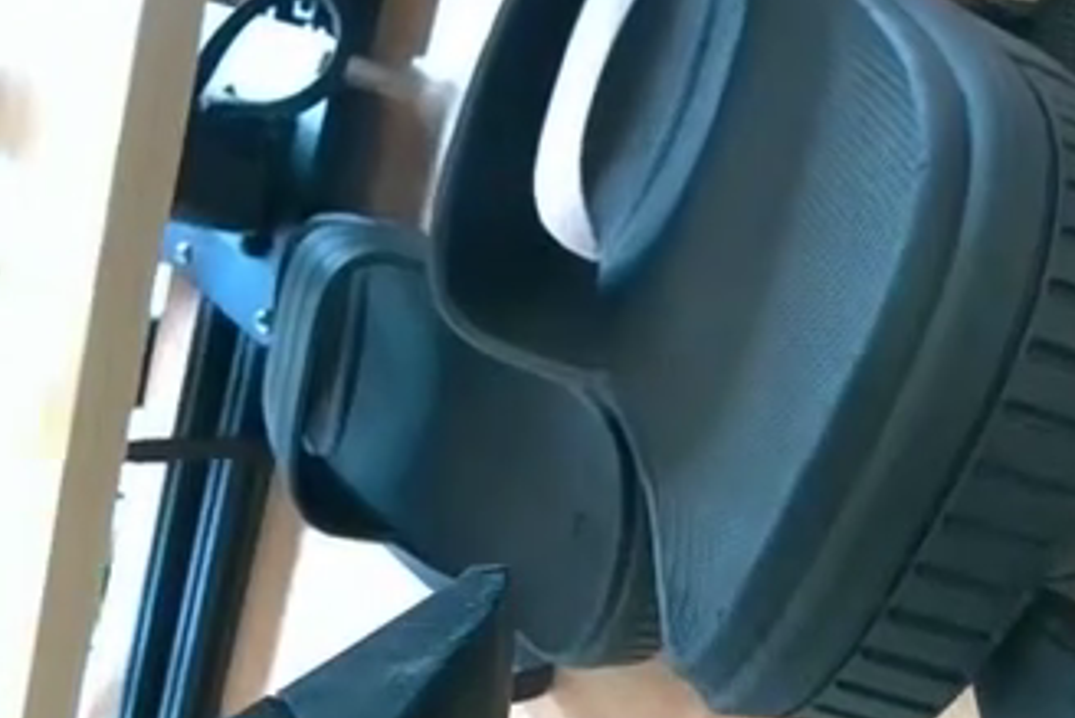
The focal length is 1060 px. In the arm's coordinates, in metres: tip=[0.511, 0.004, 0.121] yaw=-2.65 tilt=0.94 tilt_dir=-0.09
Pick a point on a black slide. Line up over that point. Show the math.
Black slide: at (457, 463)
Where the gripper would land: (750, 615)
Gap right in the picture ≈ -0.198 m
Gap up in the picture ≈ 0.032 m
Picture right, in the arm's axes = (cos(yaw), sin(yaw)) = (cos(-2.65), sin(-2.65)) = (-0.882, -0.472)
Picture up, in the arm's axes = (-sin(yaw), cos(yaw)) = (0.472, -0.882)
Move = gap right × picture right + gap up × picture up = -0.198 × (-0.882, -0.472) + 0.032 × (0.472, -0.882) = (0.190, 0.065) m
Target = tip + move = (0.511, 0.004) + (0.190, 0.065) = (0.701, 0.069) m
Length of the move = √(0.190² + 0.065²) = 0.201 m
Lined up already (within 0.02 m)? 0.201 ≥ 0.02, so no
